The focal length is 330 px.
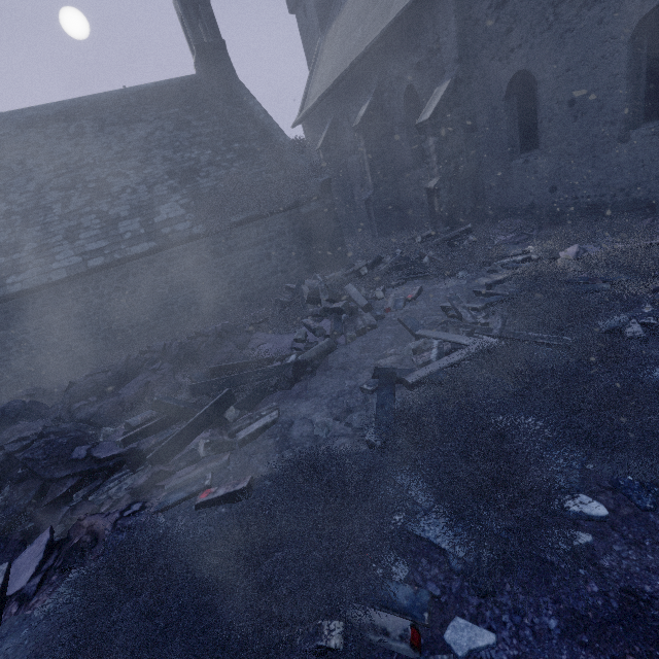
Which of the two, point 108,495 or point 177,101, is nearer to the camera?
point 108,495

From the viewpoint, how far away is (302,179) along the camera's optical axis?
37.7ft

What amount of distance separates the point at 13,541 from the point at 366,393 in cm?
470

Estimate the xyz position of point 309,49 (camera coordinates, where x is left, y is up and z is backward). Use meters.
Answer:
(1.30, 18.06, -21.28)

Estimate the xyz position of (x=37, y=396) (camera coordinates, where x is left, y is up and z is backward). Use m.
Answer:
(6.59, -1.52, -7.44)

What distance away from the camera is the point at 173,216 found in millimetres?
10516

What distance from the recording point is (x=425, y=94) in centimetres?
1105

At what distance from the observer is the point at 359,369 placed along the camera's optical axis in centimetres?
554

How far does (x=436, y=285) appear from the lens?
26.6ft

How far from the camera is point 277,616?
2.40 metres

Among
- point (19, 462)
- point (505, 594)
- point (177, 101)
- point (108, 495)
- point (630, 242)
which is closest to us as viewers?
point (505, 594)

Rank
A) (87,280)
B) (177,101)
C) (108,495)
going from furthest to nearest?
(177,101)
(87,280)
(108,495)

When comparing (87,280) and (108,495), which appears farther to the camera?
(87,280)

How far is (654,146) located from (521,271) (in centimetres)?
377

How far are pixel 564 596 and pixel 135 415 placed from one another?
6.08m

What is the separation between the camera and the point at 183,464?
4445 millimetres

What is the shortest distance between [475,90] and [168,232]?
1019cm

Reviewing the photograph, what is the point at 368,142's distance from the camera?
1352 cm

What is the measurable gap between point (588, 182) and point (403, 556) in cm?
964

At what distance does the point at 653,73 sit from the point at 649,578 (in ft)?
29.8

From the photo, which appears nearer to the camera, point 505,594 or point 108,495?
point 505,594

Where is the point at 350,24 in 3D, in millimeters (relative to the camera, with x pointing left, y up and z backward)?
(-966, 13971, -15078)

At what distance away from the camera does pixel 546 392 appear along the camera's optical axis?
355 cm
